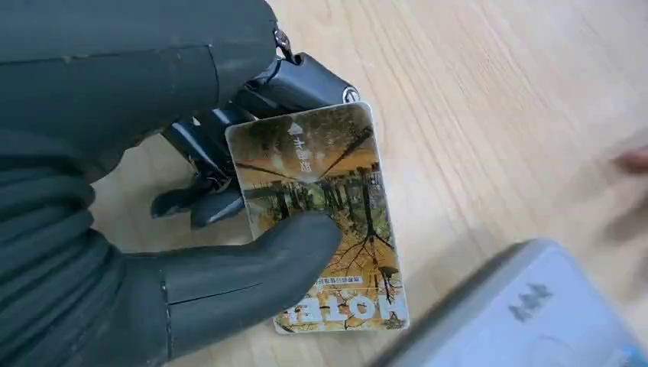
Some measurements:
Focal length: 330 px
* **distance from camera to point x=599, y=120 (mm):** 190
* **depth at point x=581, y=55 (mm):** 211
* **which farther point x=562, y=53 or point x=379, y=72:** point x=562, y=53
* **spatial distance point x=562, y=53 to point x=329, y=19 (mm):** 152
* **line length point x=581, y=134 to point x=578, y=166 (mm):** 22
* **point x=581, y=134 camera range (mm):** 183
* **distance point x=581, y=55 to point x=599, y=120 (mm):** 52
